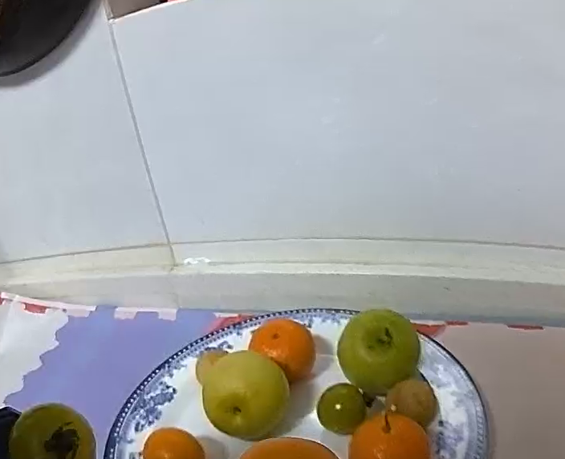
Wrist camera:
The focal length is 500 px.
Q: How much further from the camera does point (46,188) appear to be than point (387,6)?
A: 5.2 inches
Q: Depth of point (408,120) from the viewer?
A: 11.7 inches
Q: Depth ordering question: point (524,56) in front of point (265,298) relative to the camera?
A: Yep
